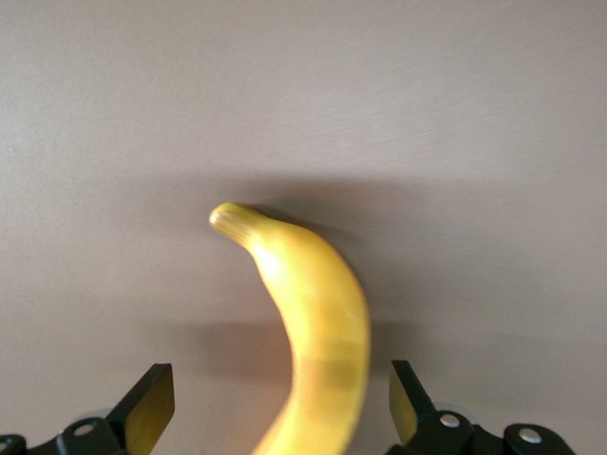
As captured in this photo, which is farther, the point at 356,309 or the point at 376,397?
the point at 376,397

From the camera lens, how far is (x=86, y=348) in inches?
8.41

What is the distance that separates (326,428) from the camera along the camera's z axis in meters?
0.17

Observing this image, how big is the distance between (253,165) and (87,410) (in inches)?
7.15

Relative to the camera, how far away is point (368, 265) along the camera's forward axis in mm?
189

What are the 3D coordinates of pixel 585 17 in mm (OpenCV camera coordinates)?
(121, -92, 158)

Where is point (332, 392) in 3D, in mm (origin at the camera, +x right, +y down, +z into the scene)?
(12, 74, 168)

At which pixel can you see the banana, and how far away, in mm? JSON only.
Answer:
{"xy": [318, 322], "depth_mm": 166}

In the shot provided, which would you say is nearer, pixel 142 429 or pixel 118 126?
pixel 142 429

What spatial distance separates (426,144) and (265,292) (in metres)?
0.11

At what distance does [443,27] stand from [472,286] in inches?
4.87

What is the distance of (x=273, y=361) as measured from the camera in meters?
0.20

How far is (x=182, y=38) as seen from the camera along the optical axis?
0.18m

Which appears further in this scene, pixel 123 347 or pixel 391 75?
pixel 123 347

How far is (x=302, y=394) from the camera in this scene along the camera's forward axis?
17.2 cm

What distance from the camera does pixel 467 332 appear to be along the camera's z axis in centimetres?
18.9

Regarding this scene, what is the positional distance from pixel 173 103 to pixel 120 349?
0.14 m

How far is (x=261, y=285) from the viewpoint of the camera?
0.644 ft
